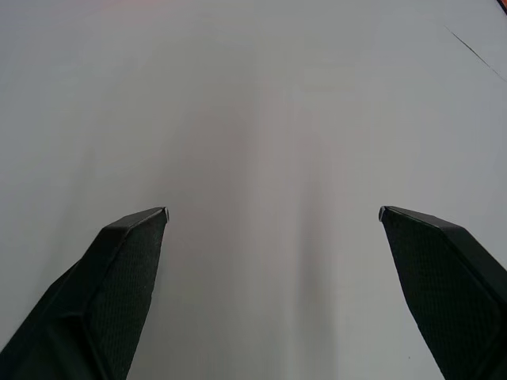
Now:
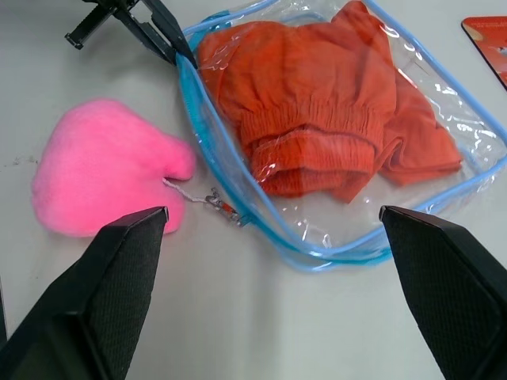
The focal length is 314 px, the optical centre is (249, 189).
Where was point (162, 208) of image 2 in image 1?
on the gripper
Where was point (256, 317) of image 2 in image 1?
hidden
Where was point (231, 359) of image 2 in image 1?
hidden
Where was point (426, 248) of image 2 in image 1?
on the gripper
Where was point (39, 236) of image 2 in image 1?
out of view
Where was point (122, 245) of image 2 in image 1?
on the gripper
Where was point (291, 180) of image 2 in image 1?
moved
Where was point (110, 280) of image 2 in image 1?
on the gripper
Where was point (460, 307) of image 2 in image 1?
on the gripper
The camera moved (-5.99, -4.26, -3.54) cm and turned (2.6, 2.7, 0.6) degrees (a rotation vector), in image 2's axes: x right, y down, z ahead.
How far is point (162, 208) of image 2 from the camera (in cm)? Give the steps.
Match in image 1: it moves with the camera, so can't triangulate
Depth ~ 9.8 cm
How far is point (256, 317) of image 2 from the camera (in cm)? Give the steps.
Match in image 1: hidden, so can't triangulate
Depth ~ 19.4 cm
